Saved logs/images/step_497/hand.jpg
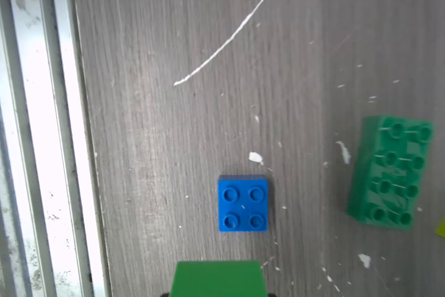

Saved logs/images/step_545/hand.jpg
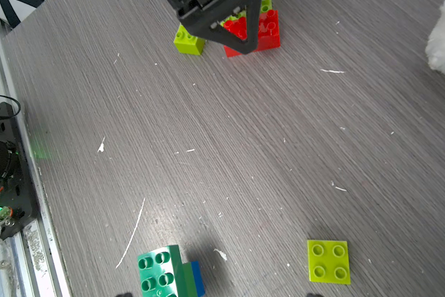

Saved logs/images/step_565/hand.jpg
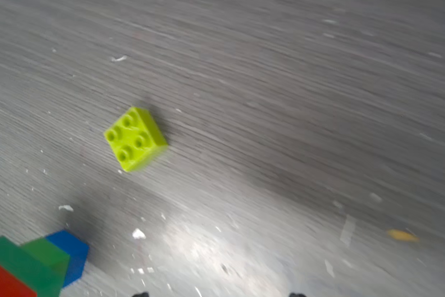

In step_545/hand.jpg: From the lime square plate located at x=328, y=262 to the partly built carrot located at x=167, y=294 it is 5.3 inches.
